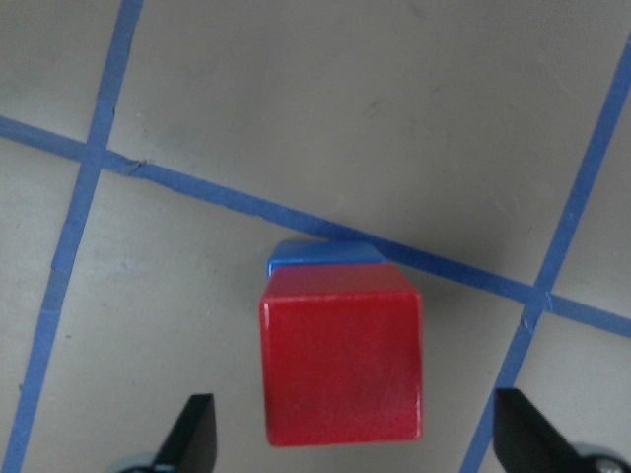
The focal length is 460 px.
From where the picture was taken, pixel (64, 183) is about 22.8 centimeters away.
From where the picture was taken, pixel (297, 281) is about 15.9 centimeters away.
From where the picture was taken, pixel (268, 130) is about 22.6 centimeters away.
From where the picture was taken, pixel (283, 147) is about 22.7 centimeters away.
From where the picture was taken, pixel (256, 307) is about 23.8 centimeters away.
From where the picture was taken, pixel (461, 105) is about 22.6 centimeters away.
